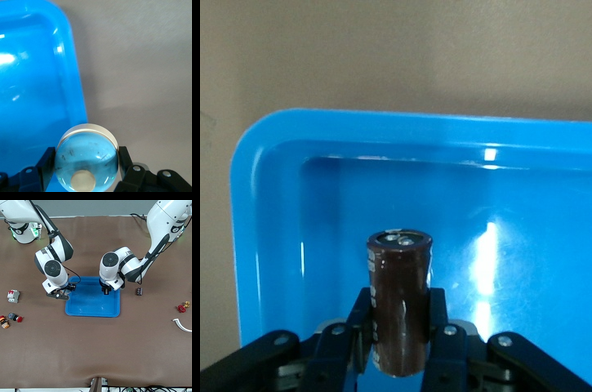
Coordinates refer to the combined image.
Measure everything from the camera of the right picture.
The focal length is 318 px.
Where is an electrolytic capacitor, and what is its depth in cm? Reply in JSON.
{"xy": [399, 302], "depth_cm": 13.4}
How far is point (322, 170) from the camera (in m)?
0.181
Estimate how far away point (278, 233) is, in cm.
17.5
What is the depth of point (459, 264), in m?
0.190
